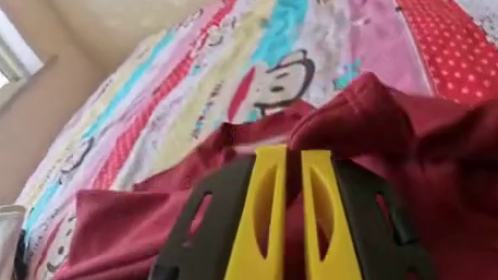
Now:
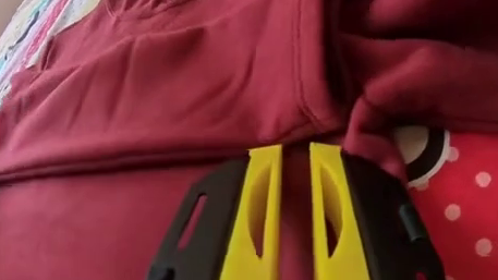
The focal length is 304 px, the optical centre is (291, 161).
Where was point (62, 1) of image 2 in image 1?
[127, 138]
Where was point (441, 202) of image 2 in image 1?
out of view
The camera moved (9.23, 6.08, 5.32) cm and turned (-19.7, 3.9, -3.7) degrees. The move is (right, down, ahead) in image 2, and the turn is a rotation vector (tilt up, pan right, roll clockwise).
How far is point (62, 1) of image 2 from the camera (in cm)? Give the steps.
In image 1: (127, 138)
Lens distortion: too large to triangulate
Estimated depth ≈ 50.8 cm
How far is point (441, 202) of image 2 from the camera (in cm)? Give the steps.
In image 1: out of view, so can't triangulate
Estimated depth ≈ 12.2 cm
